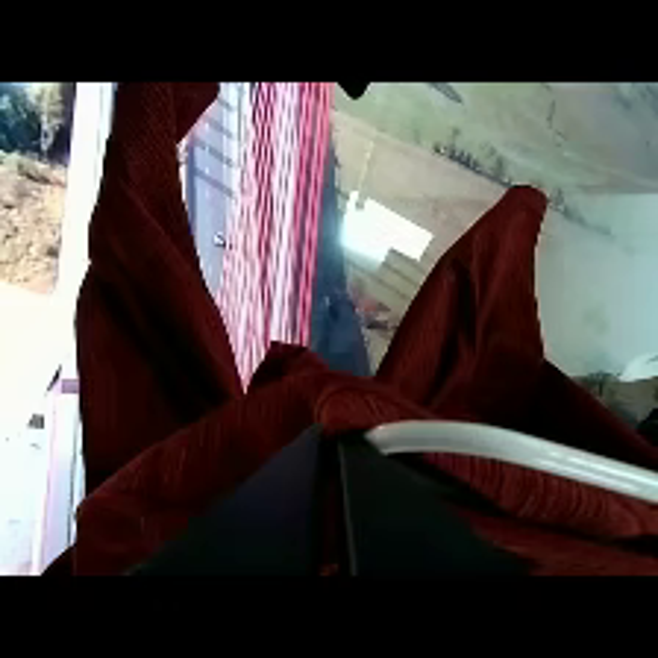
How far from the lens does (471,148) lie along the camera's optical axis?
0.522 metres

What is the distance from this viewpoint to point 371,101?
446 millimetres

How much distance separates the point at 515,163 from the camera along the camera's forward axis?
56.5 cm

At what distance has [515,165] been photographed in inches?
22.25

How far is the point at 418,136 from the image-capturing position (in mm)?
481

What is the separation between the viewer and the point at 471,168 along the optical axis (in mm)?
526

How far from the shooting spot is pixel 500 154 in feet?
1.801

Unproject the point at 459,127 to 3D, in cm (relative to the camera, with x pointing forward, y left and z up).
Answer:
(51.1, -11.1, 15.4)

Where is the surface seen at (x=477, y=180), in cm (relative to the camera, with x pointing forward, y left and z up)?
(53.3, -12.9, 12.1)

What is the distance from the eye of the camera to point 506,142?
0.553 m

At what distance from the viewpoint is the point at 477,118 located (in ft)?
1.718

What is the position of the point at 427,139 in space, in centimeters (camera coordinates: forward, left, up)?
(48.7, -8.4, 13.9)
